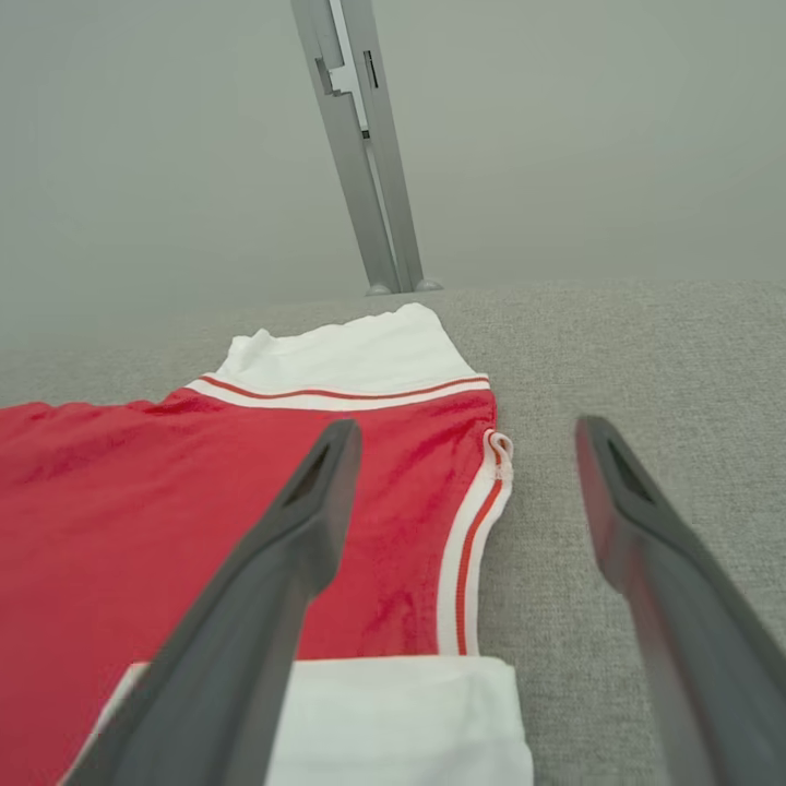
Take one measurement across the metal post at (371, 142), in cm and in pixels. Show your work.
True size ≈ 7.8 cm
Opposite edges: (331, 152), (396, 137)
Apparent size = sqrt((396 - 331)^2 + (152 - 137)^2) = 67 px
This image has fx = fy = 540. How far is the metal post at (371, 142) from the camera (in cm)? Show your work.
Distance from the camera = focal length * true size / apparent size = 540 * 7.8 / 67 = 62.9 cm
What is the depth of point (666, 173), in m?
0.588
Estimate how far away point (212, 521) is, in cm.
22.5
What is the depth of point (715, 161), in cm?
57.5
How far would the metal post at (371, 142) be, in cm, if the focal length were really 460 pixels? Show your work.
Distance from the camera = focal length * true size / apparent size = 460 * 7.8 / 67 = 53.6 cm
